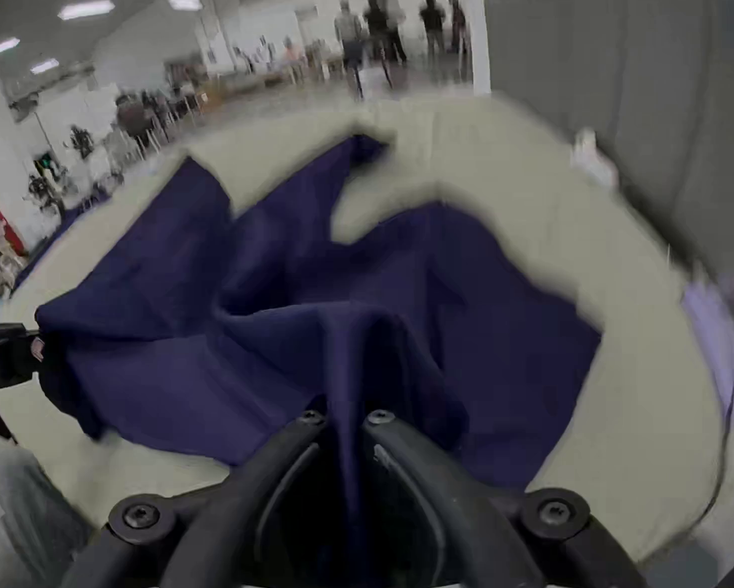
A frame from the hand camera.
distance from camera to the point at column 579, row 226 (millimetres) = 197
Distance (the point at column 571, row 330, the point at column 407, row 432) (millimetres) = 137
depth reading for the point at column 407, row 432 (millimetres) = 79
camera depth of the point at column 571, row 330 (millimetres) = 150
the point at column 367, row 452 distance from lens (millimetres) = 81
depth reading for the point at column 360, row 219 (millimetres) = 242
